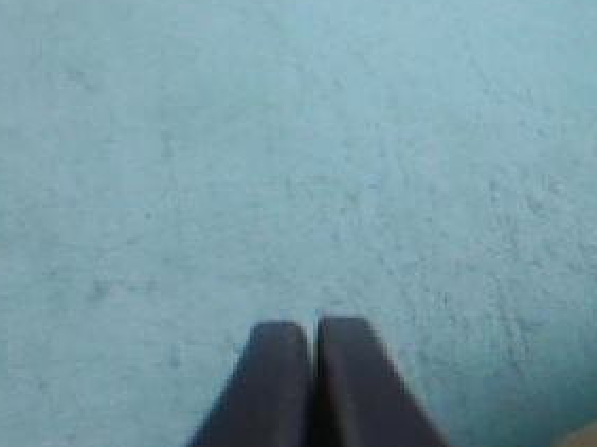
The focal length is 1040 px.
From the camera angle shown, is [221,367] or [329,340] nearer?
[329,340]

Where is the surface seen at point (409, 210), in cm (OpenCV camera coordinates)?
(4.5, -0.5, 42.5)

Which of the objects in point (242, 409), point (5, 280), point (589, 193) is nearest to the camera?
point (242, 409)

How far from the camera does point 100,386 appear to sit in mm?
347

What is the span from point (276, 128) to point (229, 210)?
4.3 cm

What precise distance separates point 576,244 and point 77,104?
0.223 metres

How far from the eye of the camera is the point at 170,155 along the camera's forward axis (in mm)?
386

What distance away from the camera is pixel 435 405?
0.401 metres

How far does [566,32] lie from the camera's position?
505 millimetres

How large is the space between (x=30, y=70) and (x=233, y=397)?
0.977 ft

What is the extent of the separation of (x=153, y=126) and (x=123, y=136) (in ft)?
0.042

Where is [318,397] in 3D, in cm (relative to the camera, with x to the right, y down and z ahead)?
(0.2, 1.6, 10.1)

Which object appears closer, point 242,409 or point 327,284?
point 242,409

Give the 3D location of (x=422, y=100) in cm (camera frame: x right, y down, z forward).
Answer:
(5.4, -5.3, 44.9)

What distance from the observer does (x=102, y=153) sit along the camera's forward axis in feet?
1.230

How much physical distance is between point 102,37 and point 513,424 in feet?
0.708

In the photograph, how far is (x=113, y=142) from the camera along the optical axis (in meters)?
0.378

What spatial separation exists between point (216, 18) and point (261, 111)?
43 millimetres

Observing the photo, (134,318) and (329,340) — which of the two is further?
(134,318)

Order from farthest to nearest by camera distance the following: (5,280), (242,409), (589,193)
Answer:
(589,193) > (5,280) > (242,409)

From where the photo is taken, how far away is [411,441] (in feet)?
0.297

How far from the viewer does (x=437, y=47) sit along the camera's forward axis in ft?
1.522

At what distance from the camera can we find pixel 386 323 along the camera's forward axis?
40.3 cm
